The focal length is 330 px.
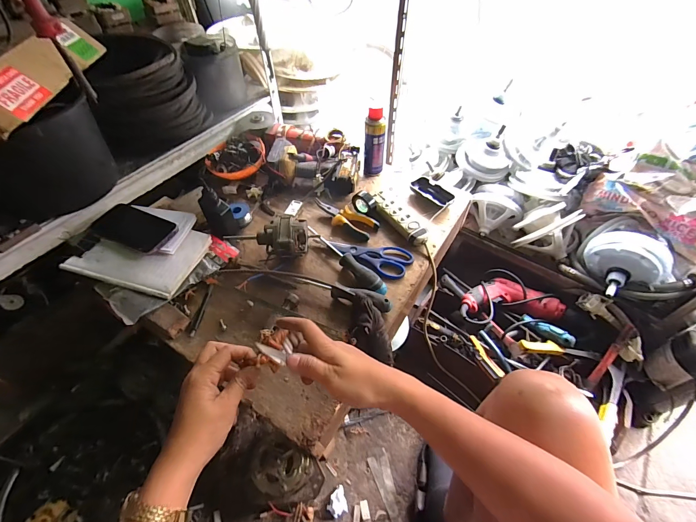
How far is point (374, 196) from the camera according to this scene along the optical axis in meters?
0.74

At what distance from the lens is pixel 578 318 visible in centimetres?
77.2

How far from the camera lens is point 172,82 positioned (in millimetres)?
702

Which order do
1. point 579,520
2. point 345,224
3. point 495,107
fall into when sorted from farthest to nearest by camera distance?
point 495,107 → point 345,224 → point 579,520

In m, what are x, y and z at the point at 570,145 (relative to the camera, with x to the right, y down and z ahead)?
(0.532, -0.277, 0.779)

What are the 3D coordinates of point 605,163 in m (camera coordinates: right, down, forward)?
(0.595, -0.225, 0.751)

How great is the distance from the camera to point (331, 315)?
593 millimetres

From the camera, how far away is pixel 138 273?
591mm

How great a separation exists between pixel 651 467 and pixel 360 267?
0.78m

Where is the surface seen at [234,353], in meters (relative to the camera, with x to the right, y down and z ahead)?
(-0.127, 0.104, 0.366)

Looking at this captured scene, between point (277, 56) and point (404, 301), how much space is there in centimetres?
87.1

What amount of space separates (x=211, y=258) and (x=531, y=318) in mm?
729

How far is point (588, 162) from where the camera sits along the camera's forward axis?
0.73 metres

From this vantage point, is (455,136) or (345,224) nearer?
(345,224)

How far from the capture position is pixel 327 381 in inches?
12.76

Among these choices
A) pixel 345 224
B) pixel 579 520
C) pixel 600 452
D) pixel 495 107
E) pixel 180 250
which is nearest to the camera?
pixel 579 520

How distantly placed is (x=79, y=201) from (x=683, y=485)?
4.559 ft

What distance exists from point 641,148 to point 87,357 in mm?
1387

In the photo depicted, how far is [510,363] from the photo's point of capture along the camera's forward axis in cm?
71.8

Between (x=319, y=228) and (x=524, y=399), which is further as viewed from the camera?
(x=319, y=228)

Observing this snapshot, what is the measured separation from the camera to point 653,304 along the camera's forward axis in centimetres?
69.3

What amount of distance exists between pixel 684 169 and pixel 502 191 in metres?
0.33

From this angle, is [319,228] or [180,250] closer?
[180,250]
